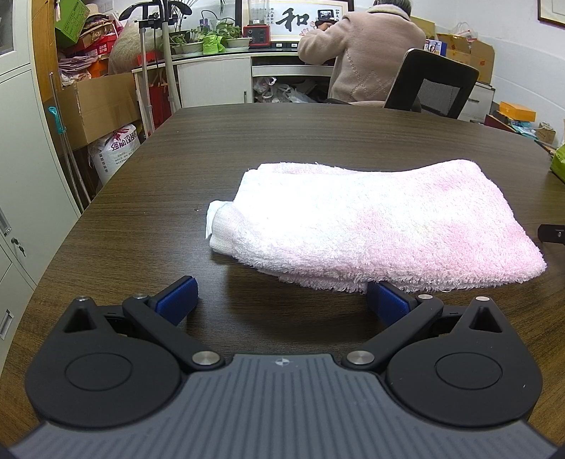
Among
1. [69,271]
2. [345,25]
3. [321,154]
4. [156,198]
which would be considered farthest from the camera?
[345,25]

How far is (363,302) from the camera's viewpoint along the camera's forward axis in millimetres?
151

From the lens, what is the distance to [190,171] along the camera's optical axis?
27.5cm

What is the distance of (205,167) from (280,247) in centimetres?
18.2

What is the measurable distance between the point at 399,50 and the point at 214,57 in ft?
3.09

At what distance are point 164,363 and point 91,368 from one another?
0.066 feet

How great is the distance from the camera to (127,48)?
117.1 cm

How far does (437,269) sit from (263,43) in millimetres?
1761

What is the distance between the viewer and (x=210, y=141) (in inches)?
13.35

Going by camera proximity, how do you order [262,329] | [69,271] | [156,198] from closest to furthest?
[262,329] → [69,271] → [156,198]

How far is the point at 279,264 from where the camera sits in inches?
5.33

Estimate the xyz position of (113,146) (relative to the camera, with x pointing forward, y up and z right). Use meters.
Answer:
(1.190, 0.446, -0.934)

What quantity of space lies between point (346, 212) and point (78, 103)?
135.2 centimetres

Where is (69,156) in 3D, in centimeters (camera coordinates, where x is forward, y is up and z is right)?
(86.8, 31.0, -96.0)

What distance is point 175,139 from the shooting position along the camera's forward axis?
13.77 inches

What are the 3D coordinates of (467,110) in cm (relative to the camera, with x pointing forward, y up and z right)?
(136.7, 80.7, 128.7)

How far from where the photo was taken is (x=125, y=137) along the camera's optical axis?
1250 mm

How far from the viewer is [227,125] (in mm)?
388

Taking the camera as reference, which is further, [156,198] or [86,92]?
[86,92]

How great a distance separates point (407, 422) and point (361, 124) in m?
0.43

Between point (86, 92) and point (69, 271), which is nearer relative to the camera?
point (69, 271)

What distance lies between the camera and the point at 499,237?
0.488 feet

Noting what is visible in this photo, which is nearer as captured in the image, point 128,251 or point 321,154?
point 128,251
